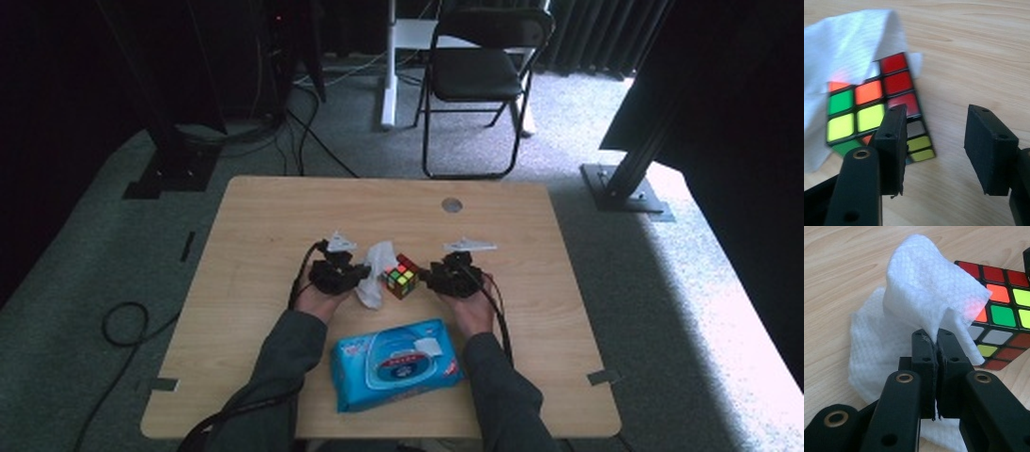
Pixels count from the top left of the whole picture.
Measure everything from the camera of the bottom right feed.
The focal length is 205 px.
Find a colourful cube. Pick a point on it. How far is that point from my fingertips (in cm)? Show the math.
Where the fingertips would meet: at (929, 352), depth: about 11.4 cm
Colourful cube: at (1004, 315), depth: about 12.3 cm
Forward = object depth - fingertip depth = 12.3 - 11.4 = 0.9 cm
Right of the fingertips: about 4.7 cm
Down from the fingertips: about -2.2 cm
Straight-line distance = sqrt(forward^2 + right^2 + down^2) = sqrt(0.9^2 + 4.7^2 + (-2.2)^2) = 5.3 cm
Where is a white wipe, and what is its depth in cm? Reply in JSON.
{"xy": [925, 297], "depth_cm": 9.2}
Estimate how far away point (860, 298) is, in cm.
18.8
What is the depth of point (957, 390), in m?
0.075
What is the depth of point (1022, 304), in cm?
13.1
